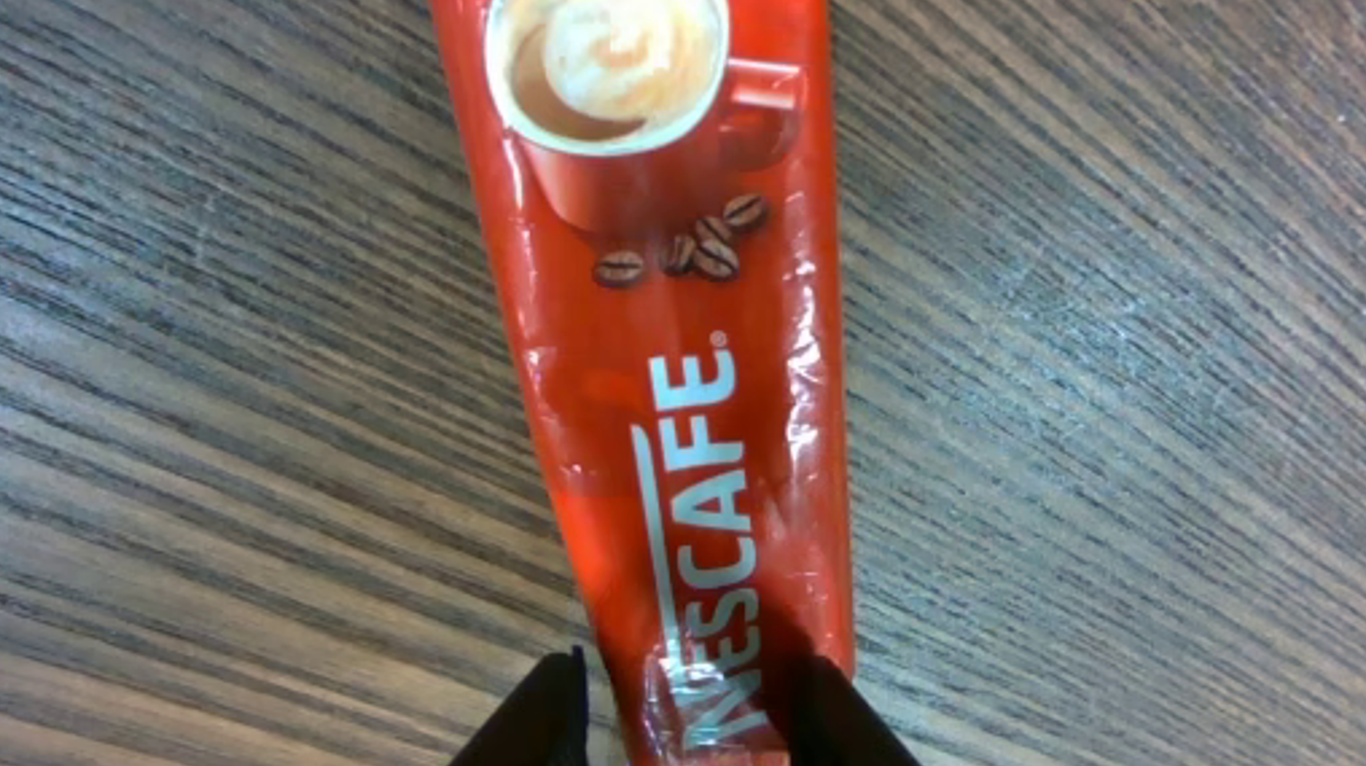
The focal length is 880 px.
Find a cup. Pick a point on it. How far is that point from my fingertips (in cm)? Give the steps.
Where the fingertips would meet: pixel (686, 696), depth ≈ 9.5 cm
Cup: pixel (633, 186), depth ≈ 6.7 cm
Forward = object depth − fingertip depth = 6.7 − 9.5 = -2.8 cm
Right of the fingertips ≈ -0.4 cm
Down from the fingertips ≈ -4.9 cm
Distance = √(forward² + right² + down²) = √((-2.8)² + (-0.4)² + (-4.9)²) = 5.7 cm
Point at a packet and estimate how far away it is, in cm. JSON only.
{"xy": [627, 6], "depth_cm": 6.2}
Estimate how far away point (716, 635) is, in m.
0.084
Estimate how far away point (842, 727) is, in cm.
7.4
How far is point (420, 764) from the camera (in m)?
0.111
